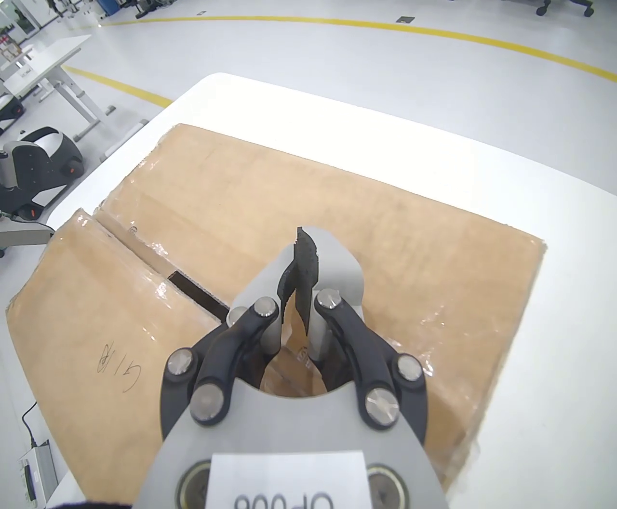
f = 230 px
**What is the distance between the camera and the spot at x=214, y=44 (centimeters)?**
215.4 centimeters

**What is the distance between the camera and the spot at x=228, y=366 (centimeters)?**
6.6 centimeters

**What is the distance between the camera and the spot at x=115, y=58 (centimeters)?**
271.8 centimeters

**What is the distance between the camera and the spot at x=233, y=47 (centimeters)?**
201.7 centimeters

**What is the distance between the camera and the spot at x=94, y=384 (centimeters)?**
12.7 centimeters

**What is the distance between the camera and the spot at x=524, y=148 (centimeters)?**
96.7 centimeters

